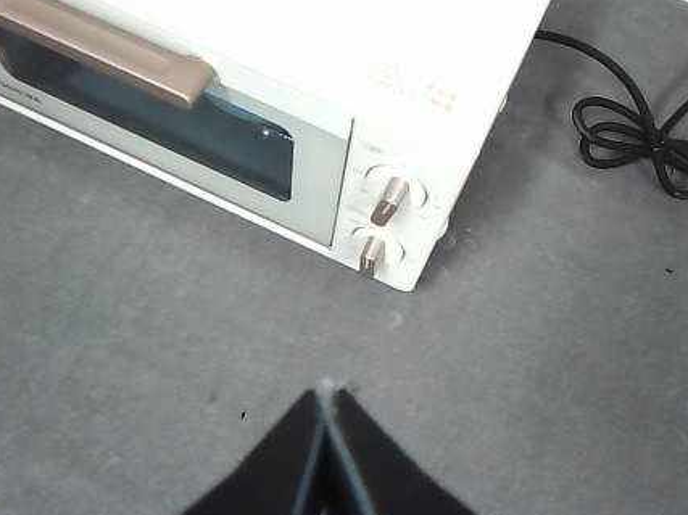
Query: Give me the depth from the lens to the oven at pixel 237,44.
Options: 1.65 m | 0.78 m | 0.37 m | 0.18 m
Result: 0.37 m
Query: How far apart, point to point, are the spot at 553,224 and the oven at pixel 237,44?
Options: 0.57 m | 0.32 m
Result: 0.32 m
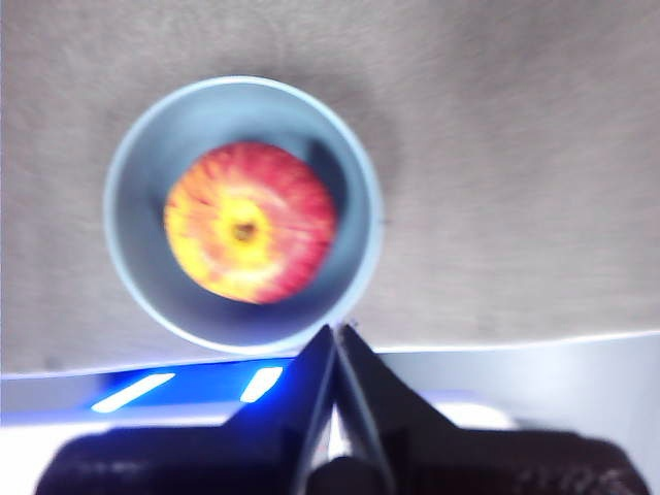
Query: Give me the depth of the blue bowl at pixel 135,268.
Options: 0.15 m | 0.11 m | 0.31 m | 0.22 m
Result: 0.22 m
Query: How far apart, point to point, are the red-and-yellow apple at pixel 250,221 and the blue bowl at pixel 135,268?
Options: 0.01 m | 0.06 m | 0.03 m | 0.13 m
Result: 0.06 m
